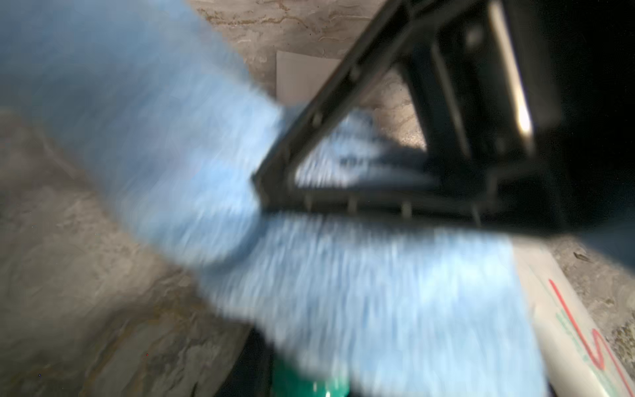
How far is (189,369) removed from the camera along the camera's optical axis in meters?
0.087

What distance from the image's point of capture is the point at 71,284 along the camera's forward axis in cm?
8.5

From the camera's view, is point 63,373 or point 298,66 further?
point 298,66

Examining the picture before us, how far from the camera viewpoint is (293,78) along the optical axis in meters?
0.137

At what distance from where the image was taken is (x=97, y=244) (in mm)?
90

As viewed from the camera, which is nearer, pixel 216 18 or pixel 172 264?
pixel 172 264

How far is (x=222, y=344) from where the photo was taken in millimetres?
92

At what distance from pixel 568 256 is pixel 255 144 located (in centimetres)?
22.1

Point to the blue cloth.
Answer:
(377,292)

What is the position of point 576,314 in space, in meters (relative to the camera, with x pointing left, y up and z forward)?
(-0.141, -0.062, 0.119)

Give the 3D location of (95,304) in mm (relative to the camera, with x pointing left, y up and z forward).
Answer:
(85, -41, 85)

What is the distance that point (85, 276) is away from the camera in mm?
87

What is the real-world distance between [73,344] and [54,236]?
1.53 inches

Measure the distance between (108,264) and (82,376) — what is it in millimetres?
36

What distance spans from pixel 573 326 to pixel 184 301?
0.193 m

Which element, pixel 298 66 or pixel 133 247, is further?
pixel 298 66

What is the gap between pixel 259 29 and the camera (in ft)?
0.464

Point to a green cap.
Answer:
(296,385)

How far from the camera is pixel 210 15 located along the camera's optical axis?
135mm
